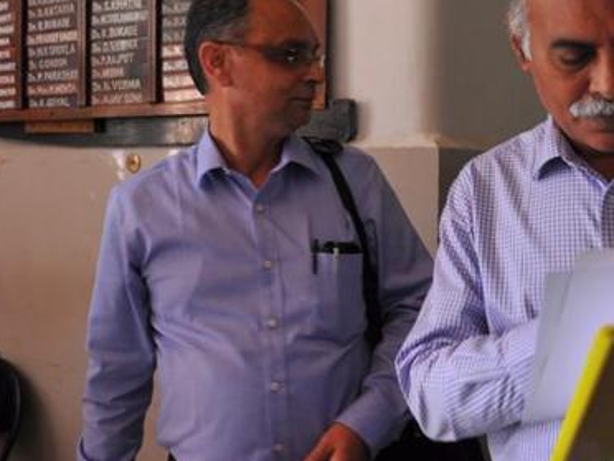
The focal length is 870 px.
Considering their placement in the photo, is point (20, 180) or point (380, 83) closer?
point (380, 83)

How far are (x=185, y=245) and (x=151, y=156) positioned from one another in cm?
94

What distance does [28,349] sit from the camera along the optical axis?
123 inches

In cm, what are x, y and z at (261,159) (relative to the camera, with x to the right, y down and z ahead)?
(-10, -16, 192)

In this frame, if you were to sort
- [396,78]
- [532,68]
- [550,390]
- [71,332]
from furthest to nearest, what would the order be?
[71,332] → [396,78] → [532,68] → [550,390]

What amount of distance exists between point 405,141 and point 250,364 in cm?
78

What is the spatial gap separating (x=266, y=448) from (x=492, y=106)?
1.19 meters

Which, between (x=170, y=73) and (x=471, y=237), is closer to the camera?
(x=471, y=237)

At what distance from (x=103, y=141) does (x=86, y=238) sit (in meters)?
0.32

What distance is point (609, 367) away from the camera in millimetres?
604

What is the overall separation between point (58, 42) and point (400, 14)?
50.5 inches

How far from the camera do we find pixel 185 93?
260 centimetres

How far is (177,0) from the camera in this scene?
8.56 feet

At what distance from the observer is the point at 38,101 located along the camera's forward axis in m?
3.01

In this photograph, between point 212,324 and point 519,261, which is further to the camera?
point 212,324

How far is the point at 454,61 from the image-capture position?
2.25 metres

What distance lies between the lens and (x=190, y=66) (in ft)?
6.57

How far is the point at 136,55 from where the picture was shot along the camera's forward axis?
2.72 metres

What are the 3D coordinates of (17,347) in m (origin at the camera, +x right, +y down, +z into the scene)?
(-1.01, 0.41, 3.15)

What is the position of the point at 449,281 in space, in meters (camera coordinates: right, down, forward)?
(0.20, 0.07, 1.19)

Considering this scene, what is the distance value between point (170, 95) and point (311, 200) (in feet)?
3.04

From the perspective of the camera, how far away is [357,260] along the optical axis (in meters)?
1.87

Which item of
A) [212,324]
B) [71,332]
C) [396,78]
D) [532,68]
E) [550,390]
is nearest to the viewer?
[550,390]
